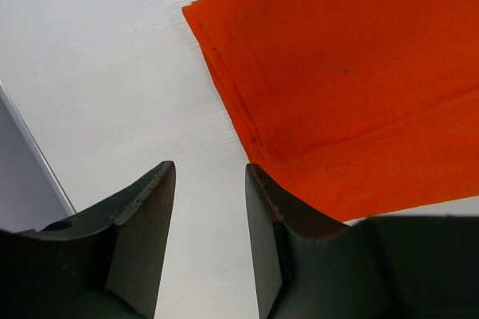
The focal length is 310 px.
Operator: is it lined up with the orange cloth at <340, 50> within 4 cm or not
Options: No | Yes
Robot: No
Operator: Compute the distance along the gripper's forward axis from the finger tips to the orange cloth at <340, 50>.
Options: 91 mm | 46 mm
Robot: 91 mm
